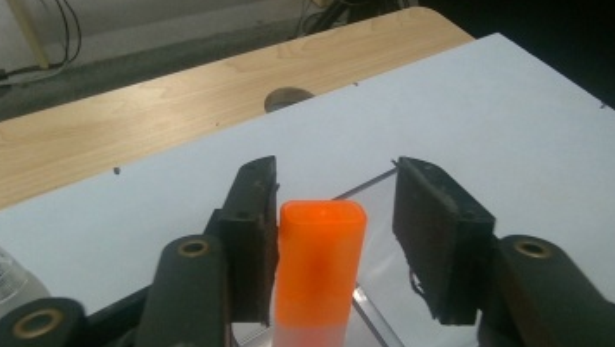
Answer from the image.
- the orange marker at pixel (318, 294) observed depth: 0.096 m
- further back: the point at (330, 126) or the point at (368, 202): The point at (330, 126)
- the point at (332, 239) distance from the point at (368, 202): 0.167 m
- sensor-to-point at (310, 99) distance: 0.308 m
- distant one of the point at (297, 145), the point at (603, 111): The point at (603, 111)
- the point at (332, 239) observed depth: 0.088 m
- depth to the point at (507, 175): 0.283 m
